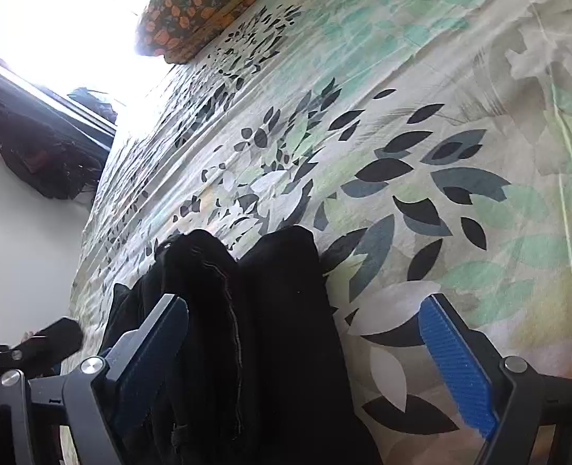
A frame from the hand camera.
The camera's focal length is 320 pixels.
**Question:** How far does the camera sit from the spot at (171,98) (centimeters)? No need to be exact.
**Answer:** Around 90 cm.

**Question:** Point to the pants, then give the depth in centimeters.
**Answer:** (255,347), 18 cm

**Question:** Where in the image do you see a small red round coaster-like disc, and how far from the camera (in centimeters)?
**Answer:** No small red round coaster-like disc in this image.

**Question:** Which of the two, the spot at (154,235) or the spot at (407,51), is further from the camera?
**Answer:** The spot at (154,235).

